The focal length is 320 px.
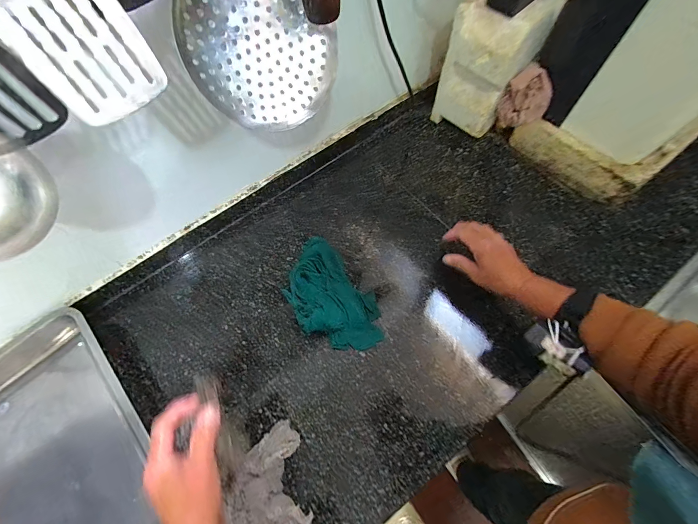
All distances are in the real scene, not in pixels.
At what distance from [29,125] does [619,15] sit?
2.069 ft

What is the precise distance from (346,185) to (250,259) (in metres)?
0.226

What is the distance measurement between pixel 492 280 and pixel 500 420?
79.0 centimetres

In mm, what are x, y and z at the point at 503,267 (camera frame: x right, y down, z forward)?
(201, 7, 415)

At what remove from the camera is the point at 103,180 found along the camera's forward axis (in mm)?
417

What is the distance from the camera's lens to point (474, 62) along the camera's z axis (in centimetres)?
50.0

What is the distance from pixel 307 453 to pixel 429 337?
234mm

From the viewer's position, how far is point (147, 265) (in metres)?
0.536

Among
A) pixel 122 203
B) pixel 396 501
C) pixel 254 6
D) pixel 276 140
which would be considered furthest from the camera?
pixel 276 140

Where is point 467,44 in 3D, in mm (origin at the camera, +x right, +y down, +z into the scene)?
(182, -333, 485)

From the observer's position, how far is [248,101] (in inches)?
12.59

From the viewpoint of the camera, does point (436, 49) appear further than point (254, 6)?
Yes

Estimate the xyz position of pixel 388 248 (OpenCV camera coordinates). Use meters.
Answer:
(0.068, -0.023, 0.544)

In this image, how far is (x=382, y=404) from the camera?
44.6 centimetres

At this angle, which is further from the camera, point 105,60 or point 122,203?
point 122,203

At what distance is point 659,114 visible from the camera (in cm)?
57.5

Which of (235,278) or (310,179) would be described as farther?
(310,179)

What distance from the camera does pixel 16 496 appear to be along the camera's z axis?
42.9cm

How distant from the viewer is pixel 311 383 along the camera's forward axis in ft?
1.516

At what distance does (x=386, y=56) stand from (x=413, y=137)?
0.518ft

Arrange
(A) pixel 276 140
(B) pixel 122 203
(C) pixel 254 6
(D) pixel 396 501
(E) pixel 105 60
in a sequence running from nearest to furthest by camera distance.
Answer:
(E) pixel 105 60 < (C) pixel 254 6 < (D) pixel 396 501 < (B) pixel 122 203 < (A) pixel 276 140

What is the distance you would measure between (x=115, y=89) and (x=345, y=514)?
0.499 meters

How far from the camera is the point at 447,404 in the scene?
442mm
